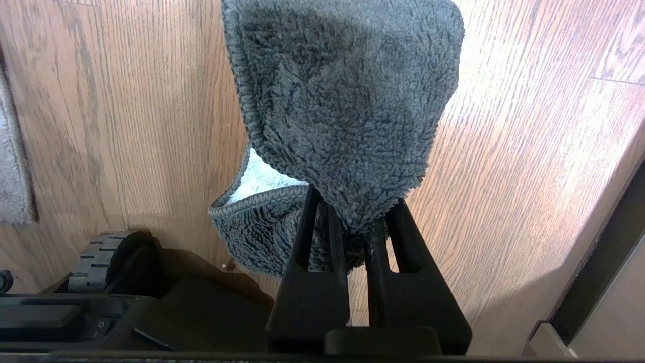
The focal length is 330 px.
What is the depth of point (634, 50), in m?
0.40
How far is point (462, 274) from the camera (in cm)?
55.3
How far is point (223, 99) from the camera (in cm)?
44.5
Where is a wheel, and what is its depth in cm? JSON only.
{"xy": [106, 253], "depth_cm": 44.1}
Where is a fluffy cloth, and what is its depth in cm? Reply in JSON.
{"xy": [16, 197], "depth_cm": 50.3}
